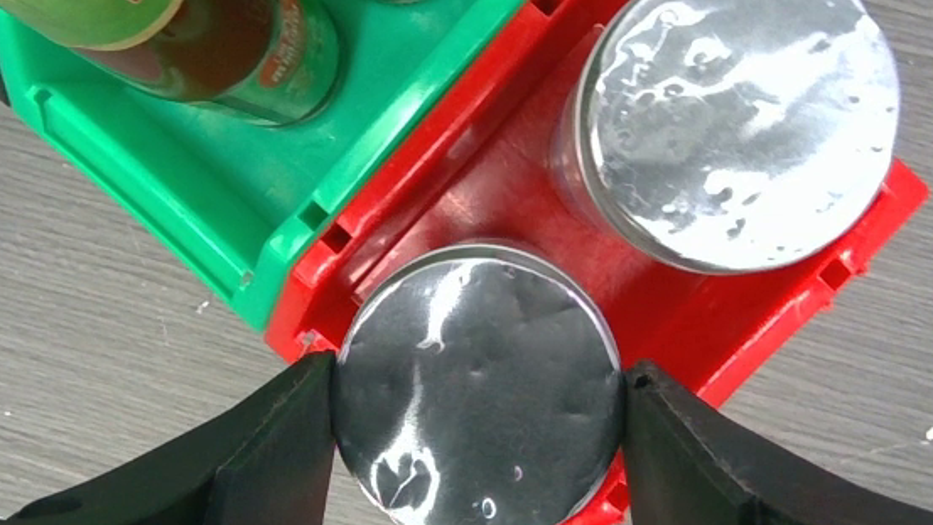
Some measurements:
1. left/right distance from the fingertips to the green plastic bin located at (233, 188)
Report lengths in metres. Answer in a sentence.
The lateral shift required before the jaws line up with the green plastic bin located at (233, 188) is 0.098 metres left.
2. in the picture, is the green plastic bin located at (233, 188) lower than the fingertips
No.
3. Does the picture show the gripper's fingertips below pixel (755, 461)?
No.
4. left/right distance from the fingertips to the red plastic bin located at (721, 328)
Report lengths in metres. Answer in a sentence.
The lateral shift required before the jaws line up with the red plastic bin located at (721, 328) is 0.076 metres right.
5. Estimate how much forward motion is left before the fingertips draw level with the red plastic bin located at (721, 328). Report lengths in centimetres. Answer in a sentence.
Ignoring sideways offset, the red plastic bin located at (721, 328) is ahead of the fingertips along the gripper's axis by 5.5 centimetres.
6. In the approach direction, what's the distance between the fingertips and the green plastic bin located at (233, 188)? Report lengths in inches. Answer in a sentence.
In the gripper's forward direction, the gap from the tips to the green plastic bin located at (233, 188) measures 5.2 inches.
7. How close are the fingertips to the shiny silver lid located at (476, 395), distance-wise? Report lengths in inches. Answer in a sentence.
The shiny silver lid located at (476, 395) lies roughly 0.7 inches from the fingertips.
